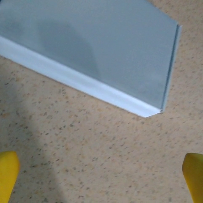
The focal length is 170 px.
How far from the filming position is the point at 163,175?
218mm

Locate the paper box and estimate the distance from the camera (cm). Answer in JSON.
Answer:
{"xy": [89, 46], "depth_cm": 16.8}

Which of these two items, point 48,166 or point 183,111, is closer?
point 48,166

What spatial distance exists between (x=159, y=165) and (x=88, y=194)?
0.101 m

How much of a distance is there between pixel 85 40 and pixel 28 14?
5.7cm

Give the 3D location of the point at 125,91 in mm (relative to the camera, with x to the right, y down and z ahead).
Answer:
(26, -11, 177)

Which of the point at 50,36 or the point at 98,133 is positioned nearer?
the point at 50,36

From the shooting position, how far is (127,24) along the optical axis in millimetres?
191

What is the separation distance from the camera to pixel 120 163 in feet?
0.643

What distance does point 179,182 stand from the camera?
0.742 feet

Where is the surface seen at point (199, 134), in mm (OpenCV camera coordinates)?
(153, 51, 257)

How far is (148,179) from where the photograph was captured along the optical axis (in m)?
0.208

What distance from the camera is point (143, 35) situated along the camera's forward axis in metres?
0.197

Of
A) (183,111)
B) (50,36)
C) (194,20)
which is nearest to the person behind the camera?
(50,36)

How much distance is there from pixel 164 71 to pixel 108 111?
8.5 cm

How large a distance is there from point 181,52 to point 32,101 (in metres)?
0.243

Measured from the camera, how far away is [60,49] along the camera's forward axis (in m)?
0.155

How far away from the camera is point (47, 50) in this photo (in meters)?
0.150
